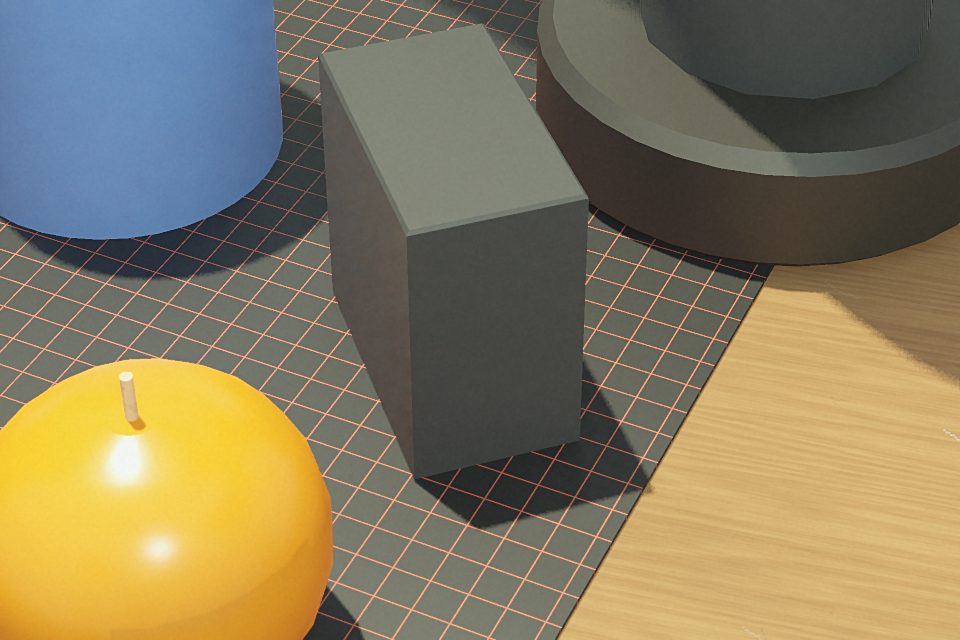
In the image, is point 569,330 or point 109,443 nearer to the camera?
point 109,443

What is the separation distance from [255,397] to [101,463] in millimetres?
37

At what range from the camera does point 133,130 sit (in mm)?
525

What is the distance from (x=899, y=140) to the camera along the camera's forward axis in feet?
1.696

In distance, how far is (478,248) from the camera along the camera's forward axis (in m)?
0.442

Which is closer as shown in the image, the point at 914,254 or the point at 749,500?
the point at 749,500

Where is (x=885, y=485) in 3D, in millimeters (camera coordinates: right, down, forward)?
(90, 37, 480)

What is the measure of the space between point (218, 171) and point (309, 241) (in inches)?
1.15

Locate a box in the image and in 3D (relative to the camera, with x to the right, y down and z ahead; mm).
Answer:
[455, 247], at (-5, -15, 440)

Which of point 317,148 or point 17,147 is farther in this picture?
point 317,148

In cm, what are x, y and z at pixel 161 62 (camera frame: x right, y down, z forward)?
(-7.6, -6.2, 51.5)

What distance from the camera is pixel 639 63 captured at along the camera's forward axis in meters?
0.542

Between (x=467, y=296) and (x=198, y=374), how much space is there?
2.51 inches

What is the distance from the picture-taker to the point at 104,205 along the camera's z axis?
0.538 m

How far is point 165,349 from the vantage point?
0.513 metres

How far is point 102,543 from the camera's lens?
1.269ft

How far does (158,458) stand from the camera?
39.4 cm

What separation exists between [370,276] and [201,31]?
83mm
